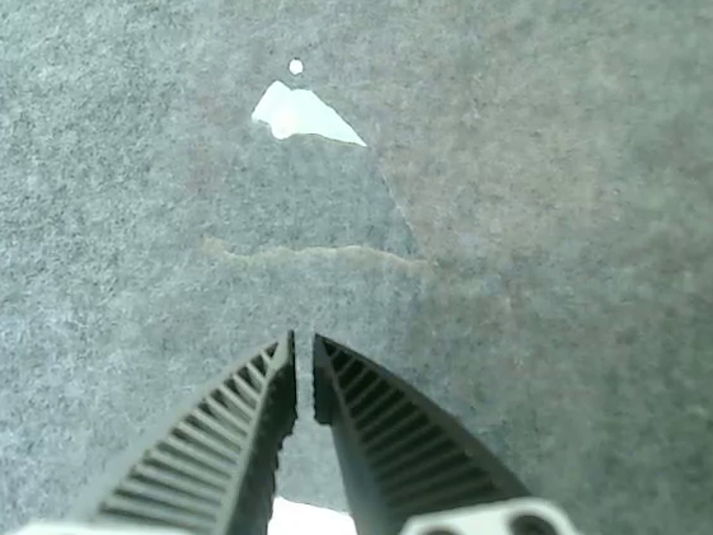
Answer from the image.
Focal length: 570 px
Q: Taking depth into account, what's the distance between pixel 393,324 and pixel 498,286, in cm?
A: About 3.2 cm
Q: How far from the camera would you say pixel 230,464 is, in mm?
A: About 92 mm
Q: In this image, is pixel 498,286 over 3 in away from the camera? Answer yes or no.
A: Yes
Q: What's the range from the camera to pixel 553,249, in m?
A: About 0.162 m
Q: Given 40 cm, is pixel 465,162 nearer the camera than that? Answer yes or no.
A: Yes
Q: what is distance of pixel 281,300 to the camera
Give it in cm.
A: About 17.9 cm
